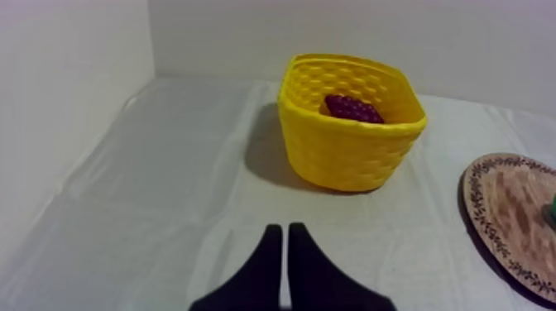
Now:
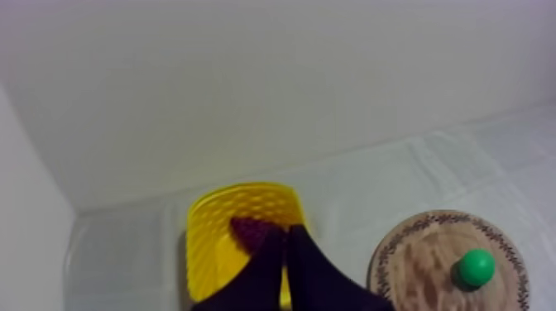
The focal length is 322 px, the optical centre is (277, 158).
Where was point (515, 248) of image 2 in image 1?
out of view
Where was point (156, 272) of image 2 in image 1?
[223, 127]
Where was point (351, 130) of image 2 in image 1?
[453, 74]
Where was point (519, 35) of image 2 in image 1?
out of view
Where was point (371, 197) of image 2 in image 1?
[464, 131]
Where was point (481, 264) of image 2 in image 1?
out of view
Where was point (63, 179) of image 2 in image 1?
[161, 33]
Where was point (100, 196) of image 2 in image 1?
[191, 60]
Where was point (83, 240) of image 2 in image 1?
[154, 95]
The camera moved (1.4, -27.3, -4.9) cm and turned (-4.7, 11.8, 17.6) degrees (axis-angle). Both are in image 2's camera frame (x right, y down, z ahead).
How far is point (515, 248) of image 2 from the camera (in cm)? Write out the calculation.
In image 1: out of view, so can't triangulate
Estimated depth ≈ 47.9 cm
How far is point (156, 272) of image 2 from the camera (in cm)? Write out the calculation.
In image 1: (223, 127)
Lens distortion: too large to triangulate
Estimated depth ≈ 56.7 cm
